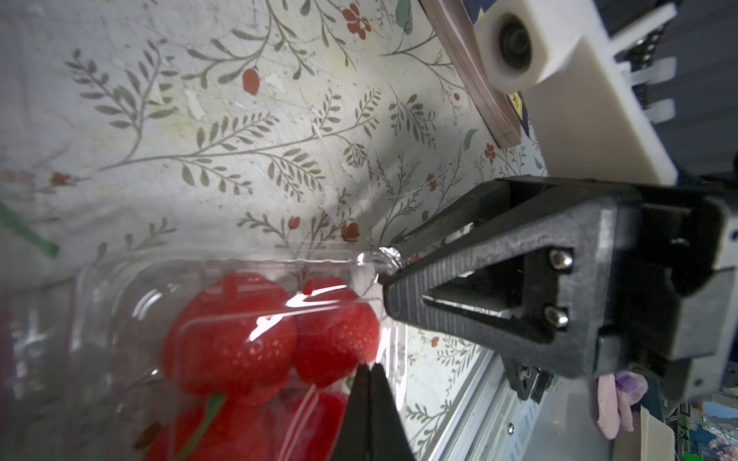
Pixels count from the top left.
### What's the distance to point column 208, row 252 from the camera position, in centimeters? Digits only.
10.0

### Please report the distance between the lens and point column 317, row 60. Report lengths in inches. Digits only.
5.3

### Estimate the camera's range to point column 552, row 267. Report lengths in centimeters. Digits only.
8.4

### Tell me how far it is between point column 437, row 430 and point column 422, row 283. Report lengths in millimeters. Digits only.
149

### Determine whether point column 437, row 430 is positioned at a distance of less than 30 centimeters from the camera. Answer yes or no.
Yes

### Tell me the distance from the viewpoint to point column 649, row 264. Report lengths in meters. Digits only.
0.078

